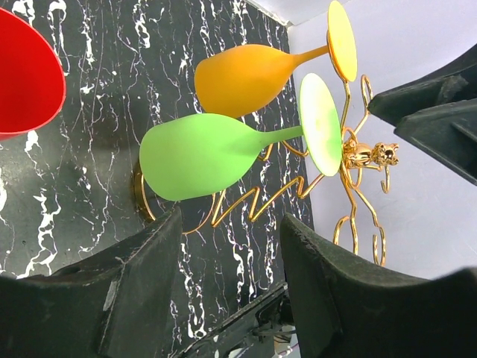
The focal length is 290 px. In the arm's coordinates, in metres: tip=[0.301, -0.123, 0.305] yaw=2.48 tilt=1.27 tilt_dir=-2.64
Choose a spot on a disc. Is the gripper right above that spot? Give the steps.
Disc: at (318, 113)
Where the gripper would land: (30, 229)
Error right in the image ≈ 0.077 m
Error up in the image ≈ 0.080 m
Image right, in the arm's axes = (cos(yaw), sin(yaw)) = (cos(2.48), sin(2.48)) = (-0.789, 0.614)
Image up, in the arm's axes = (-sin(yaw), cos(yaw)) = (-0.614, -0.789)
Move = error right × image right + error up × image up = 0.077 × (-0.789, 0.614) + 0.080 × (-0.614, -0.789) = (-0.110, -0.016) m
Target = tip + move = (0.301, -0.123) + (-0.110, -0.016) = (0.191, -0.139) m
Length of the move = √((-0.110)² + (-0.016)²) = 0.111 m
Lined up (within 0.02 m)? 0.111 ≥ 0.02, so no
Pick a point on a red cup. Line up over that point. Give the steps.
Red cup: at (32, 77)
Where the gripper would land: (30, 229)
Error right in the image ≈ -0.054 m
Error up in the image ≈ 0.113 m
Image right, in the arm's axes = (cos(yaw), sin(yaw)) = (cos(2.48), sin(2.48)) = (-0.789, 0.614)
Image up, in the arm's axes = (-sin(yaw), cos(yaw)) = (-0.614, -0.789)
Move = error right × image right + error up × image up = -0.054 × (-0.789, 0.614) + 0.113 × (-0.614, -0.789) = (-0.027, -0.122) m
Target = tip + move = (0.301, -0.123) + (-0.027, -0.122) = (0.274, -0.245) m
Length of the move = √((-0.027)² + (-0.122)²) = 0.125 m
Lined up to begin with (within 0.02 m)? 0.125 ≥ 0.02, so no
